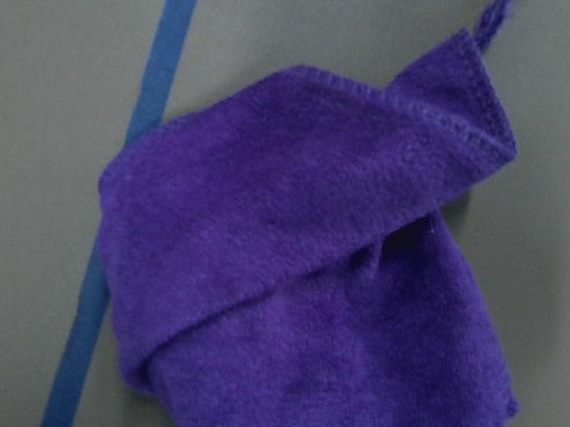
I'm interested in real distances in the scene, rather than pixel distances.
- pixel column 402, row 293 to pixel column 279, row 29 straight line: 0.101 m
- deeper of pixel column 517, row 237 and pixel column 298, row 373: pixel column 517, row 237
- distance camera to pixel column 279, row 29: 0.188 m
